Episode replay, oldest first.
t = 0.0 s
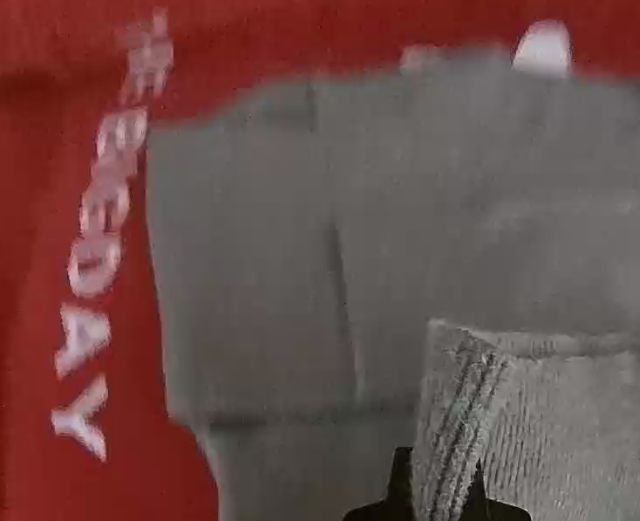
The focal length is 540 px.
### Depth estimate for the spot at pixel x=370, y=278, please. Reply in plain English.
Roughly 9.1 inches.

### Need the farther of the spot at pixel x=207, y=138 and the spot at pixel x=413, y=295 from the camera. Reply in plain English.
It's the spot at pixel x=207, y=138.

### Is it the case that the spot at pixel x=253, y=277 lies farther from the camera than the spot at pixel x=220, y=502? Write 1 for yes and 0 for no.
1

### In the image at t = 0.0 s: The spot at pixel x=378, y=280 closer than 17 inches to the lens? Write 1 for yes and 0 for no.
1

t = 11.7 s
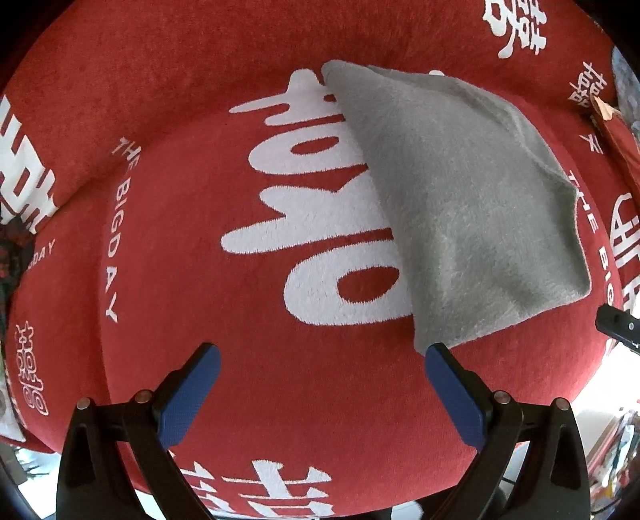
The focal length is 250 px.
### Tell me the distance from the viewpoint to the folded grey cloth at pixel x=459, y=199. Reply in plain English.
Roughly 5.7 inches.

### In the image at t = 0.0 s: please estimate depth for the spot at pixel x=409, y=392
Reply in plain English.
The depth is 8.1 inches.

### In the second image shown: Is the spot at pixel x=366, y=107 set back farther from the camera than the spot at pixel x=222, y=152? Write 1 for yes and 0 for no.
0

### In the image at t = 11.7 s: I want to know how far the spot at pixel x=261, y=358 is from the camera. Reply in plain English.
It's roughly 6.8 inches from the lens.

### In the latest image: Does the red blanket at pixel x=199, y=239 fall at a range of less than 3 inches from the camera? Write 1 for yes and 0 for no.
0

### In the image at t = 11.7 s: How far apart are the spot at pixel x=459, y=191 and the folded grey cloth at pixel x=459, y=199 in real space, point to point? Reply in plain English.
Roughly 0.3 inches.

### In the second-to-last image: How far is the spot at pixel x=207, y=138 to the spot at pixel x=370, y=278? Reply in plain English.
About 4.6 inches apart.

